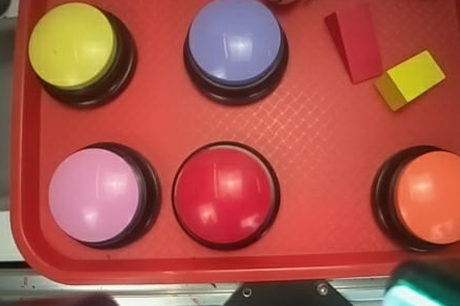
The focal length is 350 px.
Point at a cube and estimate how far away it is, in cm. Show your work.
Location: (410, 78)
Edges: (399, 64), (419, 95)
Size in pixels = √((419 - 399)² + (95 - 64)²) = 37 px
True size ≈ 3.0 cm
Depth = focal length · true size / size in pixels = 350 · 3.0 / 37 = 28.4 cm
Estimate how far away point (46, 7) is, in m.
0.30
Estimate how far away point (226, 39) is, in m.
0.26
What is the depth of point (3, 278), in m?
0.29
